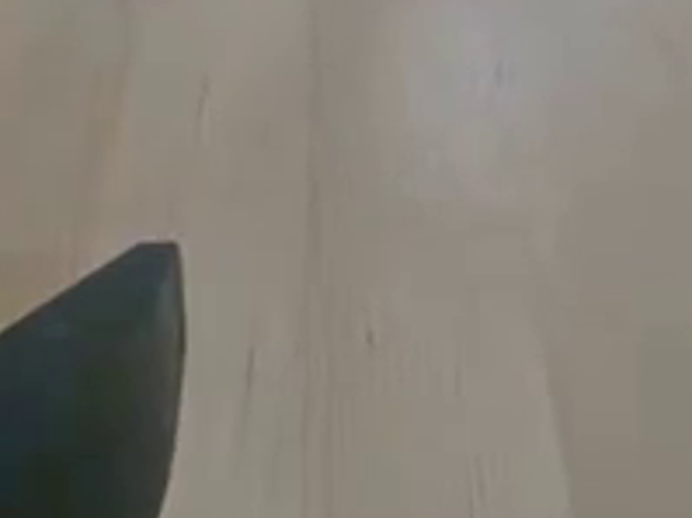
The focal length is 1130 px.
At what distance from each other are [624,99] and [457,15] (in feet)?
0.178

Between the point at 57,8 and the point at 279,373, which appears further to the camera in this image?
the point at 57,8

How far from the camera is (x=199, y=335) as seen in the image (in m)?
0.237

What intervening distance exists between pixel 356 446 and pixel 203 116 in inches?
3.95

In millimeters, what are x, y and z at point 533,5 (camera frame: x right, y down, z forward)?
(53, -72, 313)

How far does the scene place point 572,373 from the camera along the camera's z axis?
0.231m

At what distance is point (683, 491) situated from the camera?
21.3 cm

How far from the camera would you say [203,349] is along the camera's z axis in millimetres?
235

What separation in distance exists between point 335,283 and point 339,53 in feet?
0.261

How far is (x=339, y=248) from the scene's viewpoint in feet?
0.826

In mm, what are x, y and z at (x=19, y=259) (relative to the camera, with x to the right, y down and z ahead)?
(-72, 0, 250)

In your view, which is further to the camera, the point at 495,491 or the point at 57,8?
the point at 57,8

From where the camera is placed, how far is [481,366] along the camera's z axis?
232mm

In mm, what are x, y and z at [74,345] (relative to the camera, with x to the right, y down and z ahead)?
(-19, 6, 82)

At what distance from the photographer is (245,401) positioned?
22.8 centimetres

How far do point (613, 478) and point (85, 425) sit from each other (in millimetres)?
157

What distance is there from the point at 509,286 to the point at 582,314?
16mm

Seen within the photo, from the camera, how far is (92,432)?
79 mm

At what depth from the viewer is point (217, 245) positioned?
252 mm

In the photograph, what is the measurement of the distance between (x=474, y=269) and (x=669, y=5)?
0.117 m
